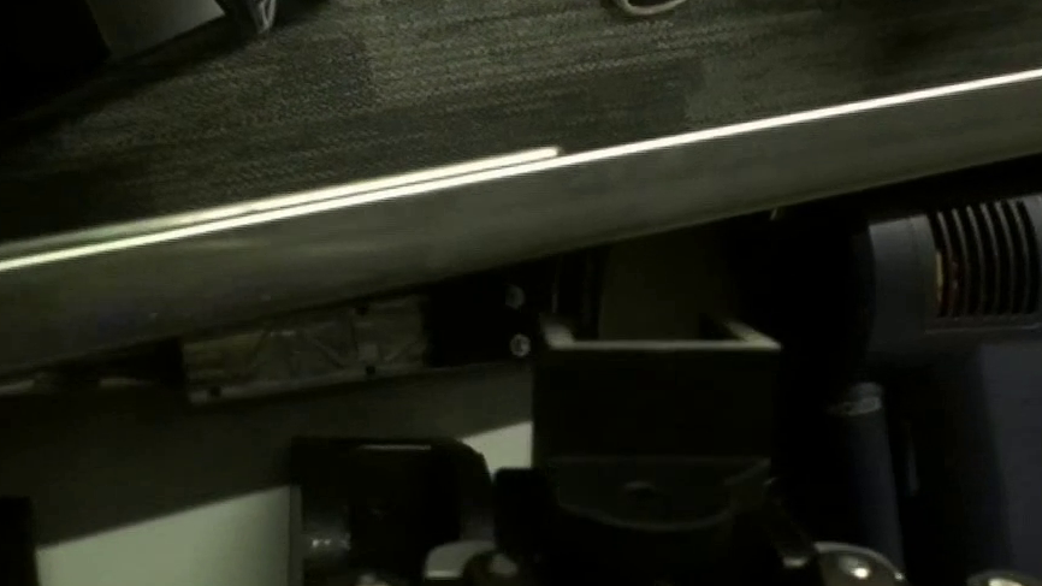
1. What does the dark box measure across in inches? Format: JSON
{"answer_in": 0.8}
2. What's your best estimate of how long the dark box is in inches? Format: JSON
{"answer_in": 1.6}
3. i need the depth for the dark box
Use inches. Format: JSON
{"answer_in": 6.0}
